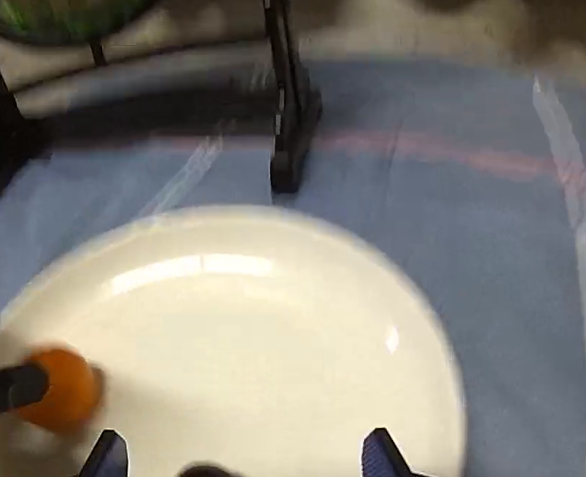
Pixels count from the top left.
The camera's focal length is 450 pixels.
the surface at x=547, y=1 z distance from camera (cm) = 71
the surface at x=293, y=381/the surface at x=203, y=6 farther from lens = surface at x=203, y=6
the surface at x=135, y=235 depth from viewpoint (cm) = 27
